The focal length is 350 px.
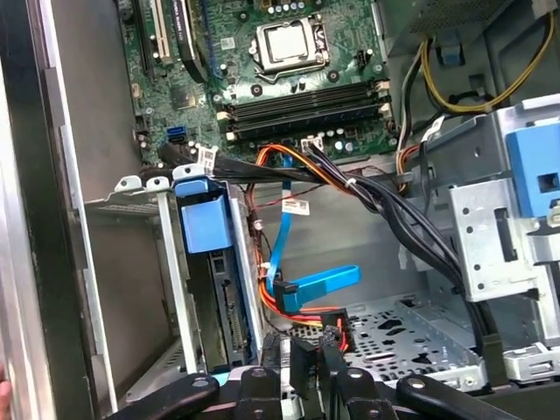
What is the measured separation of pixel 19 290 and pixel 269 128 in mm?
212

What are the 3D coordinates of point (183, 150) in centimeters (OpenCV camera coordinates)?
(-8.8, -5.9, 31.9)

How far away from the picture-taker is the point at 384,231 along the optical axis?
34.4 cm

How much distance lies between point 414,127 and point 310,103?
0.346 feet

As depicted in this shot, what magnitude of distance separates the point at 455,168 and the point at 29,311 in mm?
267

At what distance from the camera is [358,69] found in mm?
331

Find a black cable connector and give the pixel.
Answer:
[336,334]

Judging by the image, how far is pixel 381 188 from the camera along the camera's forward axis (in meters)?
0.263

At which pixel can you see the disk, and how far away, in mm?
[226,307], 192 mm

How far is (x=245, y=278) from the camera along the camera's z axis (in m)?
0.197

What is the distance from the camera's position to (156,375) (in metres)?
0.219

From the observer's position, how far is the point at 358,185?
0.902 feet

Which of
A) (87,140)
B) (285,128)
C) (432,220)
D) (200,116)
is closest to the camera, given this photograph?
(87,140)

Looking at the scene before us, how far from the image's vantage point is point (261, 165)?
0.871ft

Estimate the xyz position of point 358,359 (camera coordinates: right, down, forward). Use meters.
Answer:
(0.054, 0.098, 0.235)

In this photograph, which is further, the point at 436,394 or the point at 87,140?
the point at 87,140

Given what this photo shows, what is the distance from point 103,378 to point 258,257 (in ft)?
0.417

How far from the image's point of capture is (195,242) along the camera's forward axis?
0.188 metres

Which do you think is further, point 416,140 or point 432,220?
point 416,140
